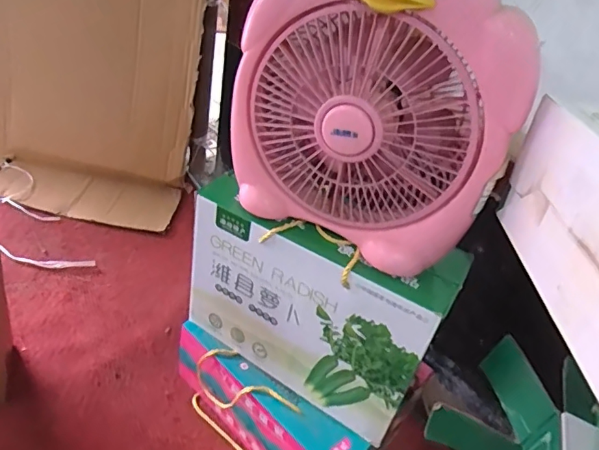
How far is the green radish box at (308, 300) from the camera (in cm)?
72.2
